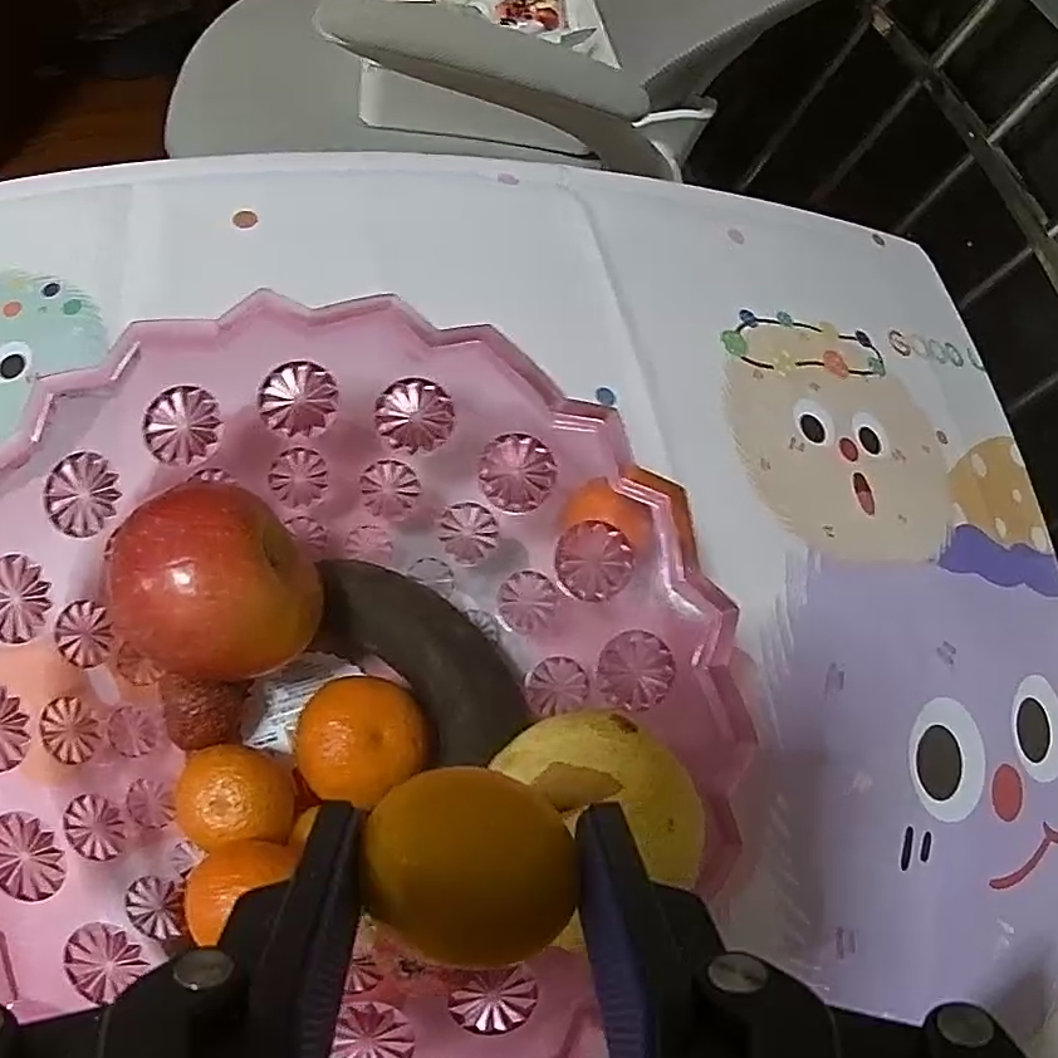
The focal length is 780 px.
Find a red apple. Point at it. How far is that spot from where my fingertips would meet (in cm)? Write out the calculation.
Where the fingertips would meet: pixel (457, 835), depth: about 13.1 cm
Red apple: pixel (214, 588), depth: about 21.7 cm
Forward = object depth - fingertip depth = 21.7 - 13.1 = 8.6 cm
Right of the fingertips: about -7.0 cm
Down from the fingertips: about -4.8 cm
Distance = sqrt(forward^2 + right^2 + down^2) = sqrt(8.6^2 + (-7.0)^2 + (-4.8)^2) = 12.1 cm
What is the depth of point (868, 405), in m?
0.41
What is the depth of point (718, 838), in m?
0.23
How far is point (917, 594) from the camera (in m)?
0.38
